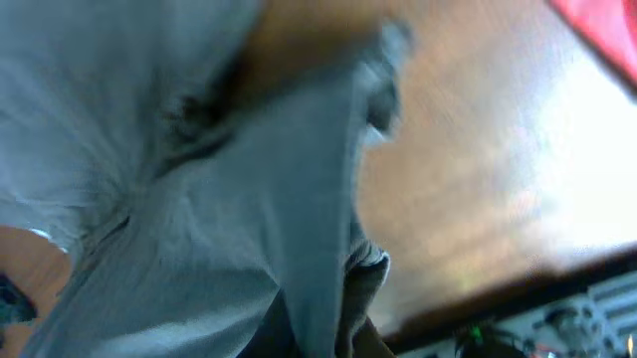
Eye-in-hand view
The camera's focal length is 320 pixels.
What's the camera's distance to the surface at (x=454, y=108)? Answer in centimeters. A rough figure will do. 27 centimeters.
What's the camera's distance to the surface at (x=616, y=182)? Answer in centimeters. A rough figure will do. 26 centimeters.
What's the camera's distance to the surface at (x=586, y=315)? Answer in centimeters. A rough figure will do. 27 centimeters.
